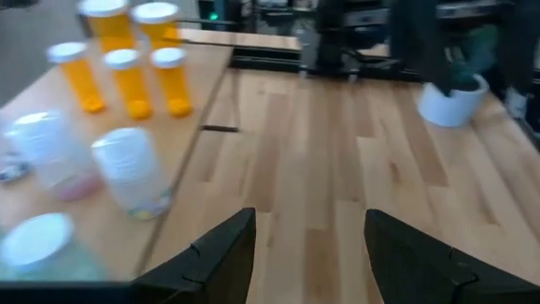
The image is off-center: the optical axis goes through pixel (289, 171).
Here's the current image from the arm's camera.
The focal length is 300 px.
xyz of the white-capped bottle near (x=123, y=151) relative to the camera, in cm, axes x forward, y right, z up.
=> (18.6, -10.2, 1.2)
